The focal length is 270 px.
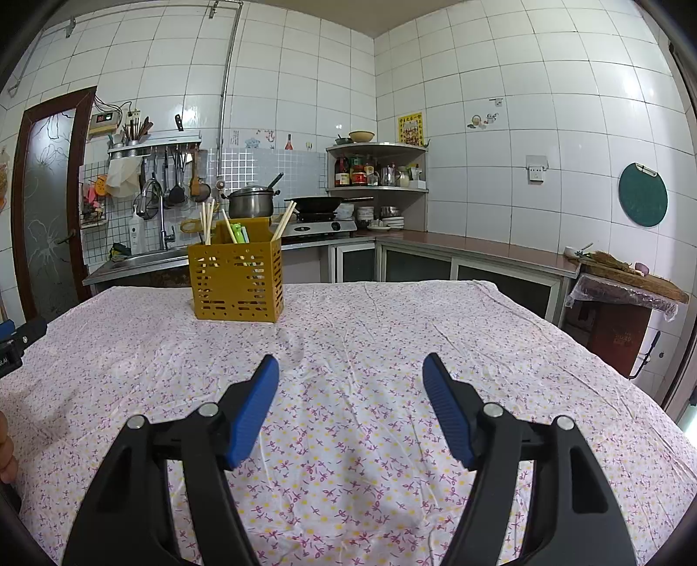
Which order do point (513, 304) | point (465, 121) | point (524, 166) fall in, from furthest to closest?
point (465, 121) → point (524, 166) → point (513, 304)

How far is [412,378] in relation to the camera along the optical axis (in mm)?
276

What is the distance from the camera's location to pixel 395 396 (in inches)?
9.76

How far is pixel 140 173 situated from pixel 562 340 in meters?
1.84

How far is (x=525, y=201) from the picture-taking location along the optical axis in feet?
4.28

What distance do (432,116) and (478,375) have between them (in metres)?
2.00

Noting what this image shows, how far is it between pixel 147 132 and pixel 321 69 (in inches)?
55.15

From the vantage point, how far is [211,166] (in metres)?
1.37

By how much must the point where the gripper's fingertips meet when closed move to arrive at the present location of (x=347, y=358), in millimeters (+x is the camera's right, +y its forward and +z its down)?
(-3, 189, 52)

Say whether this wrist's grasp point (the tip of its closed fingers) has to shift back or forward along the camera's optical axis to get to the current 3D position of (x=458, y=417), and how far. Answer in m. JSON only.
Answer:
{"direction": "back", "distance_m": 0.055}

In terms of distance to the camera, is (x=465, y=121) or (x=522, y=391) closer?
(x=522, y=391)

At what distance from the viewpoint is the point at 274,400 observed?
23.8 centimetres

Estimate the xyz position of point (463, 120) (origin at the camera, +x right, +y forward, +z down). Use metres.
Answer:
(0.791, 1.476, -1.142)

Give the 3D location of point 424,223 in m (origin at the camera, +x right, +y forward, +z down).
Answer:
(0.568, 1.951, -0.475)

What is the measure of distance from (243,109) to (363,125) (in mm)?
1051

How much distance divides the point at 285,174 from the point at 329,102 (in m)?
0.74

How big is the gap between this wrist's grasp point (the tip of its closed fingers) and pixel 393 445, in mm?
115

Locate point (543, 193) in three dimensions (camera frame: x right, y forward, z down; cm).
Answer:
(113.5, 119.4, -54.0)

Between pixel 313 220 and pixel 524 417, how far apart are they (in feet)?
4.66

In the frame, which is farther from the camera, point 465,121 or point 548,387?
point 465,121

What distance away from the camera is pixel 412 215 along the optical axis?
202.0 cm

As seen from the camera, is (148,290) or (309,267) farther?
(309,267)

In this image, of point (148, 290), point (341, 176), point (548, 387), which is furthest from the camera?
point (341, 176)

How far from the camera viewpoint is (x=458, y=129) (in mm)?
1529

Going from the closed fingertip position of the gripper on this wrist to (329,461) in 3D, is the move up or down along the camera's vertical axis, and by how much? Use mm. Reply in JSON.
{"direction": "down", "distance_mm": 97}

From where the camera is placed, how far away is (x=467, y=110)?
4.668ft

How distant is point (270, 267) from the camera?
15.85 inches
